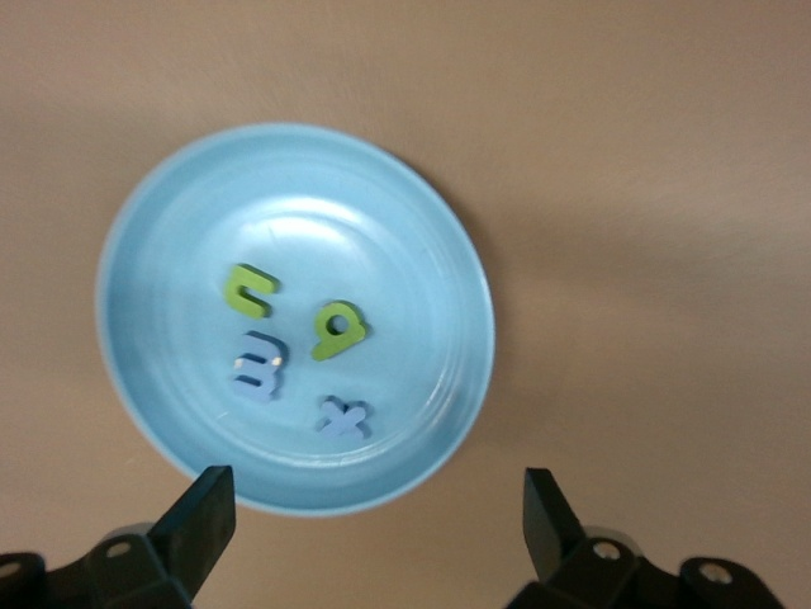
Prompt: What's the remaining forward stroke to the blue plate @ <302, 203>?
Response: Approx. 90 mm.

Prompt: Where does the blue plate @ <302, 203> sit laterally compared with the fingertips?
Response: Left: 43 mm.

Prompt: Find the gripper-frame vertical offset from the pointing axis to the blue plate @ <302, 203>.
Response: Up: 108 mm.

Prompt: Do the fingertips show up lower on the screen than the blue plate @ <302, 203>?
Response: Yes.

